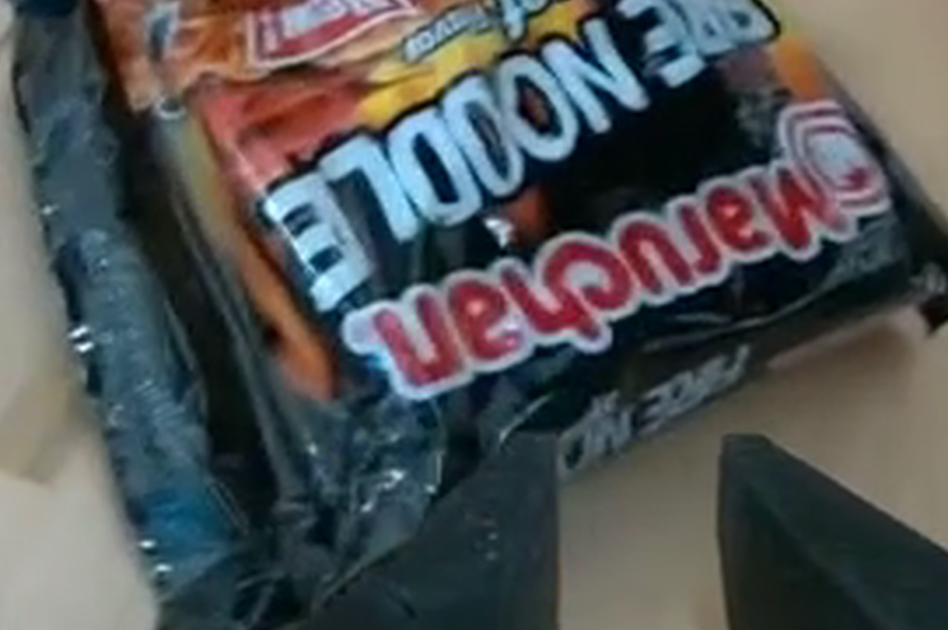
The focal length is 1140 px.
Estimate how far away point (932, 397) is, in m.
0.20
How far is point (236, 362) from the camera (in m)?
0.14
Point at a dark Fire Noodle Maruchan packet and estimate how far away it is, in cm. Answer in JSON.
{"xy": [470, 183], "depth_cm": 15.9}
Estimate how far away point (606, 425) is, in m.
0.15
